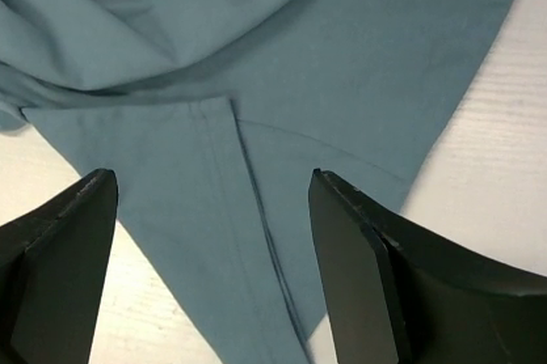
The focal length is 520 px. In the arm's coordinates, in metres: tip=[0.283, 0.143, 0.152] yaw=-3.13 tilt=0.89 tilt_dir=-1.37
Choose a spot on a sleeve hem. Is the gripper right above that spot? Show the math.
Sleeve hem: at (229, 191)
Where the gripper would land: (276, 148)
Gap right in the picture: about -0.027 m
Gap up in the picture: about -0.027 m
Picture right, in the arm's axes = (cos(yaw), sin(yaw)) = (cos(-3.13), sin(-3.13)) = (-1.000, -0.012)
Picture up, in the arm's axes = (-sin(yaw), cos(yaw)) = (0.012, -1.000)
Move = gap right * picture right + gap up * picture up = -0.027 * (-1.000, -0.012) + (-0.027) * (0.012, -1.000) = (0.027, 0.027) m
New position = tip + move = (0.283, 0.143) + (0.027, 0.027) = (0.310, 0.170) m
Length of the move = sqrt(0.027^2 + 0.027^2) = 0.038 m
Lined up (within 0.02 m)? 0.038 >= 0.02, so no
